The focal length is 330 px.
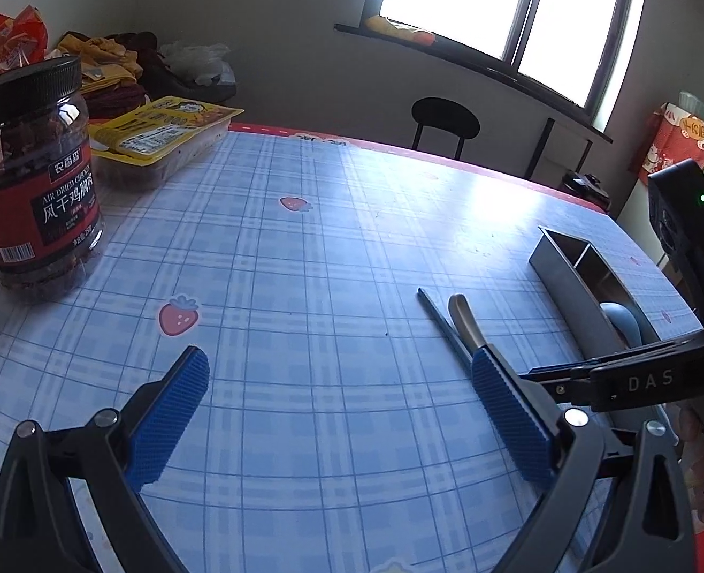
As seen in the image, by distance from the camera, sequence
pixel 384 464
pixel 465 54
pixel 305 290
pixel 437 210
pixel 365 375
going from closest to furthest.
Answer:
pixel 384 464
pixel 365 375
pixel 305 290
pixel 437 210
pixel 465 54

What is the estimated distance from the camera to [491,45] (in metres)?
1.060

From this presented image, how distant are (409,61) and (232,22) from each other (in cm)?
63.9

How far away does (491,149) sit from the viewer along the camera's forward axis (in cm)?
126.4

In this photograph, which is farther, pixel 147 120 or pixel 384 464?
pixel 147 120

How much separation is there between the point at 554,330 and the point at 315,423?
0.716 feet

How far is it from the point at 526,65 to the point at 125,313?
5.635 ft

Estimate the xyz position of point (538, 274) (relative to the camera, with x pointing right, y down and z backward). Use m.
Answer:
(0.197, -0.009, -0.308)

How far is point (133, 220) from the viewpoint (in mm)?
220

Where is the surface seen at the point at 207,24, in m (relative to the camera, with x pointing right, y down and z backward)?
(-0.475, -0.853, -0.753)

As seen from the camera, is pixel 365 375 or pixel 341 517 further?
pixel 365 375

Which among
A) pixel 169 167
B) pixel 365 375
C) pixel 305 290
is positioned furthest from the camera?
pixel 169 167

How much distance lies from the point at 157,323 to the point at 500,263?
0.979 feet

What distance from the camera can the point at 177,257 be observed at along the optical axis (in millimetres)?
206

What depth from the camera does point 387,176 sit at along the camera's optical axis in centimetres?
38.9

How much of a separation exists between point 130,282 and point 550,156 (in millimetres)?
1723

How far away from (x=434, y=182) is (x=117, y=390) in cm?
41.4

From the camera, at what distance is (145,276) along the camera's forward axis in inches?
7.34

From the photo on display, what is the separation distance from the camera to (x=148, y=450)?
6.4cm

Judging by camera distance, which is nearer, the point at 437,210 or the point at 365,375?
the point at 365,375

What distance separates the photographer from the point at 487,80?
1.045 meters

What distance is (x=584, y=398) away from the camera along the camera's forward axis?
0.433ft

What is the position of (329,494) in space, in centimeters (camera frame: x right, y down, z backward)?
(-0.9, 9.4, -12.6)
